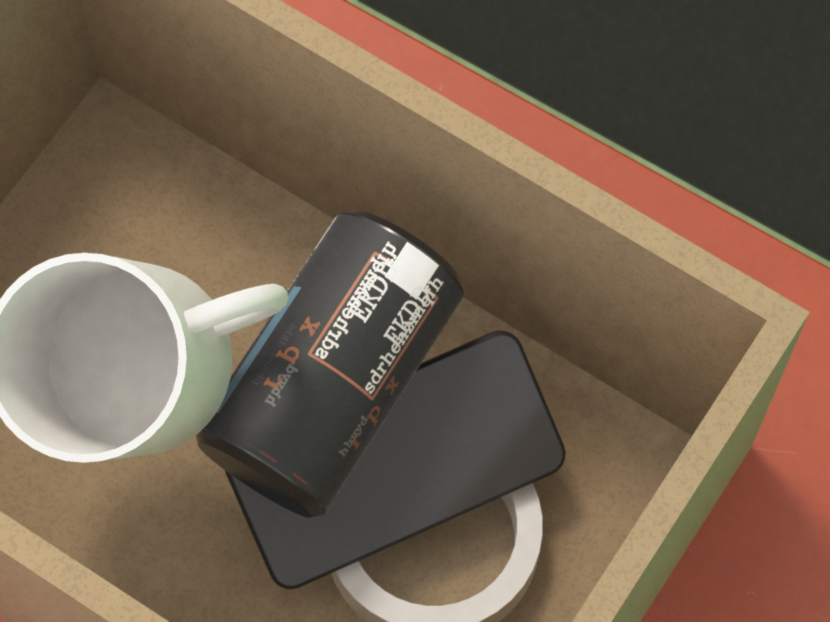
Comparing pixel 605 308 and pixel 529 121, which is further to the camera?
pixel 529 121

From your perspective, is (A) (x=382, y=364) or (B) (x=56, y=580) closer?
(B) (x=56, y=580)

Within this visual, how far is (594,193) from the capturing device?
101.0 centimetres

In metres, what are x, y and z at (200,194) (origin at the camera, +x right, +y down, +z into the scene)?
(-0.104, -0.057, 1.192)

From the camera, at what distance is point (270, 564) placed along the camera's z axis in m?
1.09

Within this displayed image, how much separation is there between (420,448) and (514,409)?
0.150 ft

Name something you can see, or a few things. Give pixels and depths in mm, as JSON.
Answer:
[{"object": "can", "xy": [331, 362], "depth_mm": 1030}, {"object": "phone", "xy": [421, 462], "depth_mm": 1094}]

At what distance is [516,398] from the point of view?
1.10 meters

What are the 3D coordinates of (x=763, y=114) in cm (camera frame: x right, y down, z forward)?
(25.3, -14.3, 177.8)

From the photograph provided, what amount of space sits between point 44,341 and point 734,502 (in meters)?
0.33

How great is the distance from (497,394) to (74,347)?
19.1cm

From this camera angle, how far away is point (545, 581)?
3.680 ft

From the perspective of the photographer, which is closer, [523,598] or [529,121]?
[523,598]

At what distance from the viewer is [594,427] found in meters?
1.15

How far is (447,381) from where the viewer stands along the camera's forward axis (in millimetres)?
1094

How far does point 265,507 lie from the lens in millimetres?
1085

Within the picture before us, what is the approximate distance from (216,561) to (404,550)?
86 mm

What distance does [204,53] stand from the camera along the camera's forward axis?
1107mm
